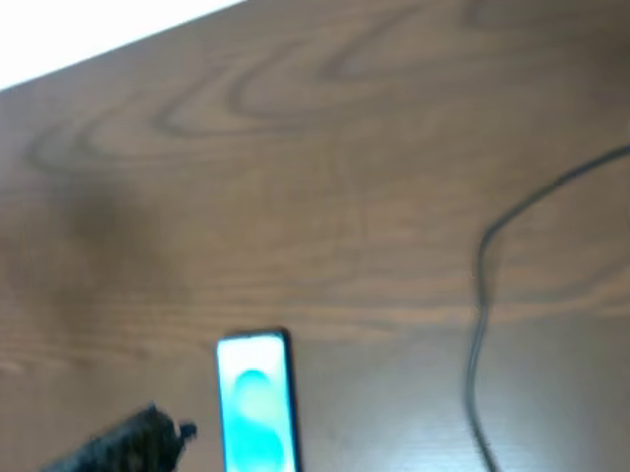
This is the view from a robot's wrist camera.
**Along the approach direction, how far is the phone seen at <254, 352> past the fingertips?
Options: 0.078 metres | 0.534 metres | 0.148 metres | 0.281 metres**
0.281 metres

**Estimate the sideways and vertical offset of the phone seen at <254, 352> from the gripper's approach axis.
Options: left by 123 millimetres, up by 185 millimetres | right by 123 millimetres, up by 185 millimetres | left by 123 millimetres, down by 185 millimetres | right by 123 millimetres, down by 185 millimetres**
left by 123 millimetres, down by 185 millimetres

